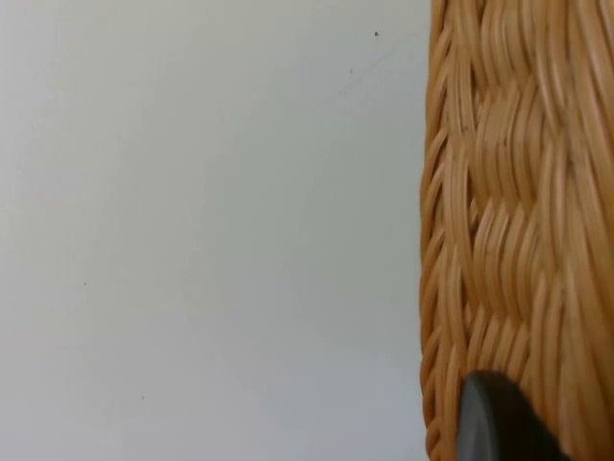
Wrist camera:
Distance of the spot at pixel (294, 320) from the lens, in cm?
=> 26.2
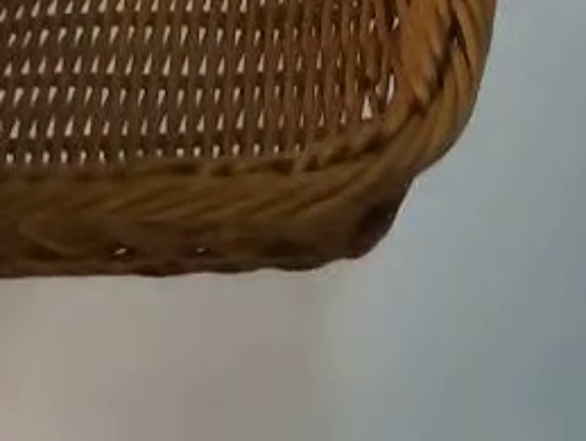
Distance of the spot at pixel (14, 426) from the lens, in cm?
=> 47.6
